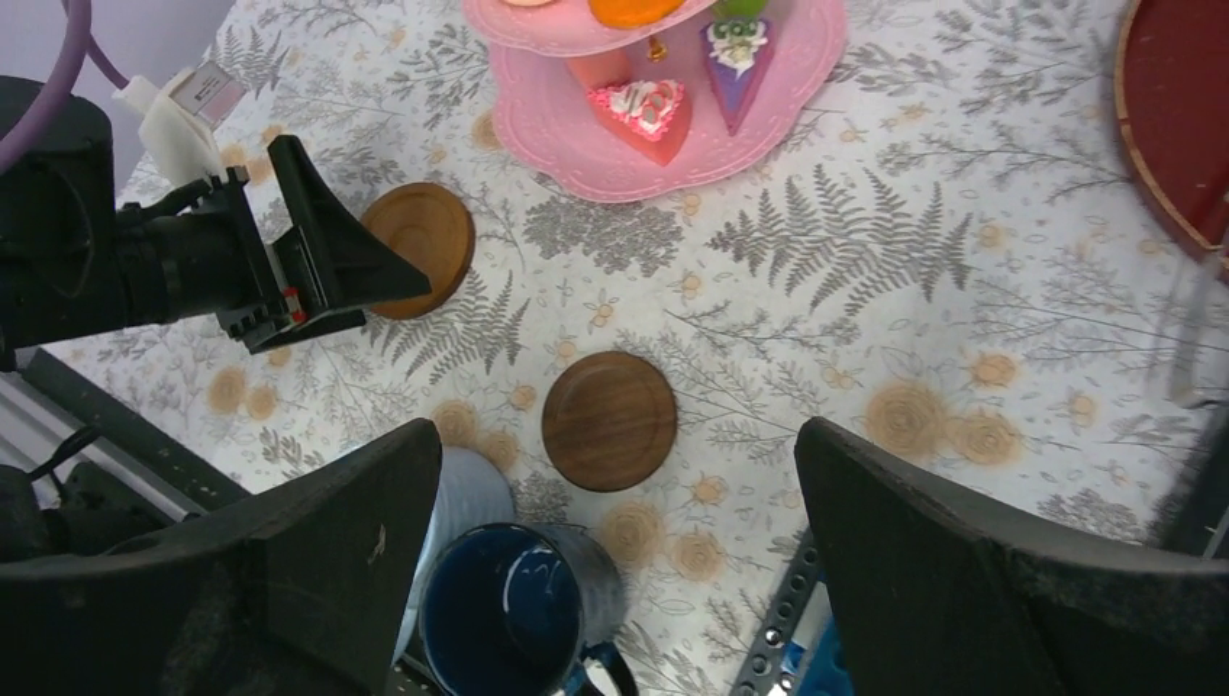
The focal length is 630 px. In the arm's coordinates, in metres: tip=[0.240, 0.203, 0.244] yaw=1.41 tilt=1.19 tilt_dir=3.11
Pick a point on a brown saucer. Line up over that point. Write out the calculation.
Brown saucer: at (612, 412)
Where the gripper would land: (744, 499)
Offset right in the image ≈ -0.079 m
Offset up in the image ≈ 0.055 m
Image right, in the arm's axes = (cos(yaw), sin(yaw)) = (cos(1.41), sin(1.41)) = (0.160, 0.987)
Image up, in the arm's axes = (-sin(yaw), cos(yaw)) = (-0.987, 0.160)
Move = offset right × image right + offset up × image up = -0.079 × (0.160, 0.987) + 0.055 × (-0.987, 0.160) = (-0.067, -0.069) m
Goal = tip + move = (0.240, 0.203) + (-0.067, -0.069) = (0.173, 0.134) m
Distance to move = √((-0.067)² + (-0.069)²) = 0.096 m
Lined up before the move (within 0.02 m)? 0.096 ≥ 0.02, so no
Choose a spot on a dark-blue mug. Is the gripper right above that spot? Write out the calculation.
Dark-blue mug: at (522, 615)
Where the gripper would land: (744, 499)
Offset right in the image ≈ -0.134 m
Offset up in the image ≈ -0.067 m
Image right, in the arm's axes = (cos(yaw), sin(yaw)) = (cos(1.41), sin(1.41)) = (0.160, 0.987)
Image up, in the arm's axes = (-sin(yaw), cos(yaw)) = (-0.987, 0.160)
Move = offset right × image right + offset up × image up = -0.134 × (0.160, 0.987) + (-0.067) × (-0.987, 0.160) = (0.045, -0.143) m
Goal = tip + move = (0.240, 0.203) + (0.045, -0.143) = (0.285, 0.060) m
Distance to move = √(0.045² + (-0.143)²) = 0.150 m
Lined up (within 0.02 m)? 0.150 ≥ 0.02, so no
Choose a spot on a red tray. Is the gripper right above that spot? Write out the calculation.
Red tray: at (1171, 76)
Where the gripper would land: (744, 499)
Offset right in the image ≈ 0.256 m
Offset up in the image ≈ 0.230 m
Image right, in the arm's axes = (cos(yaw), sin(yaw)) = (cos(1.41), sin(1.41)) = (0.160, 0.987)
Image up, in the arm's axes = (-sin(yaw), cos(yaw)) = (-0.987, 0.160)
Move = offset right × image right + offset up × image up = 0.256 × (0.160, 0.987) + 0.230 × (-0.987, 0.160) = (-0.186, 0.289) m
Goal = tip + move = (0.240, 0.203) + (-0.186, 0.289) = (0.054, 0.492) m
Distance to move = √((-0.186)² + 0.289²) = 0.344 m
Lined up (within 0.02 m)? 0.344 ≥ 0.02, so no
